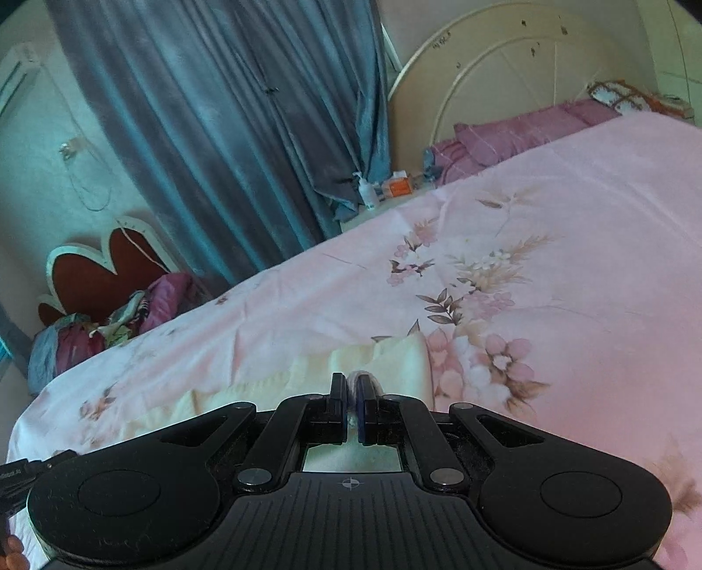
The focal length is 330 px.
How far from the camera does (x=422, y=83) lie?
118.6cm

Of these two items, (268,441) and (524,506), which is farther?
(268,441)

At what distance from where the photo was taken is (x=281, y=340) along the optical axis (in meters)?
0.369

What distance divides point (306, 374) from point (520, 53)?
1709 millimetres

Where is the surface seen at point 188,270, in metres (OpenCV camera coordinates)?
(-0.885, -0.177, 1.620)

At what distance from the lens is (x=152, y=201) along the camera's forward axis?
4.396 ft

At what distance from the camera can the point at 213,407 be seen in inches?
12.95

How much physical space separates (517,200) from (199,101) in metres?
1.371

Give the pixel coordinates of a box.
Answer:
[385, 186]

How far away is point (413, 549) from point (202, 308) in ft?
1.771

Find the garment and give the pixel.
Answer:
[354,386]

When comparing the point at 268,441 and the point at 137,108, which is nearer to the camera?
the point at 268,441

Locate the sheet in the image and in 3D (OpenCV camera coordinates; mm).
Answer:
[548, 246], at (205, -59, 292)

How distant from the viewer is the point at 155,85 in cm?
101.2

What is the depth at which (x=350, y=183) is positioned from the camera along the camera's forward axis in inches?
56.17

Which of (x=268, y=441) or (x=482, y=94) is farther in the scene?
(x=482, y=94)

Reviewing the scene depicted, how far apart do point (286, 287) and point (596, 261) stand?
37.3 centimetres

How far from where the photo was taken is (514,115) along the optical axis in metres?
1.270

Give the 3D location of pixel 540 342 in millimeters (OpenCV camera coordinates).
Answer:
(151, 32, 229)

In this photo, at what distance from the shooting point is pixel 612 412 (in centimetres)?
15.9
